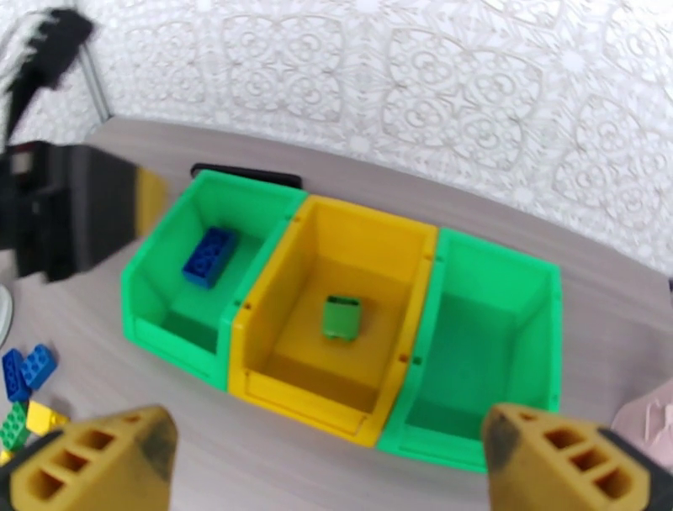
the depth at the green lego near x=343, y=318? Give it in cm. Round it.
Approximately 30cm
Would you say the surface at x=577, y=93 is behind the surface at x=151, y=166, depth-wise, from the camera's view? (yes/no)
No
Say how far the surface at x=577, y=93 is from the green lego near x=343, y=318. Give it in cm. Round it.
Approximately 36cm
